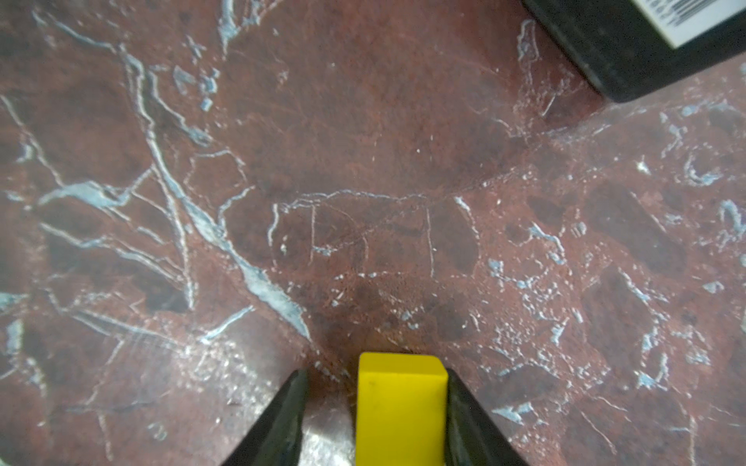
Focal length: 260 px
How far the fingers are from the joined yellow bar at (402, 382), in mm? Around 17 millimetres to the joined yellow bar at (402, 382).
